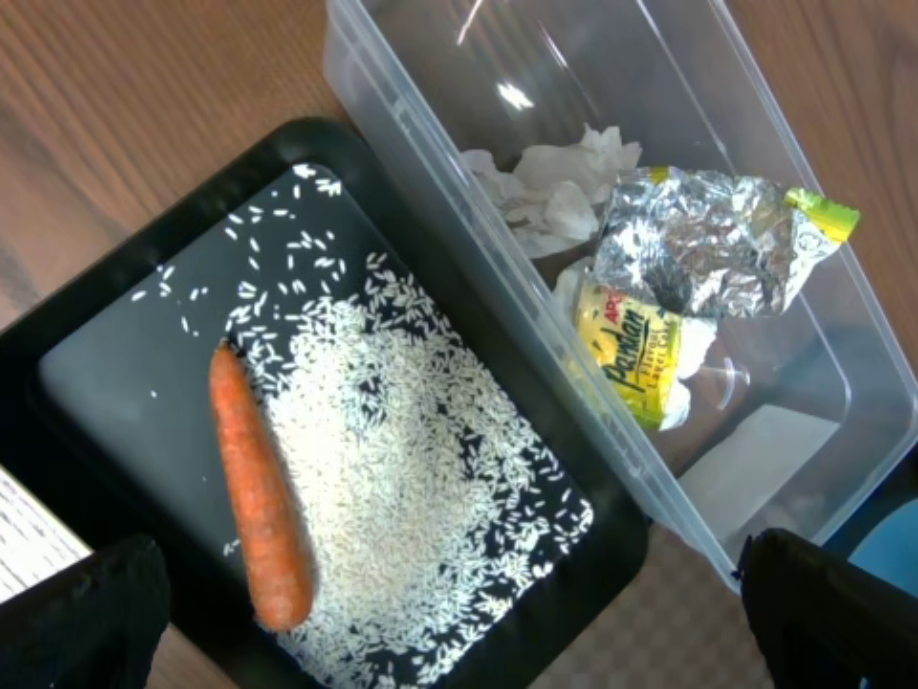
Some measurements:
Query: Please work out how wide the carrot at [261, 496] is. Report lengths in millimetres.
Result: 23 millimetres
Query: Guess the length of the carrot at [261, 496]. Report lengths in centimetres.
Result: 13 centimetres
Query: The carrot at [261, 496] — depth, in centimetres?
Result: 27 centimetres
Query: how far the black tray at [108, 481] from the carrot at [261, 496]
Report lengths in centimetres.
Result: 7 centimetres
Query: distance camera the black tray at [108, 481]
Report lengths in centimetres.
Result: 27 centimetres
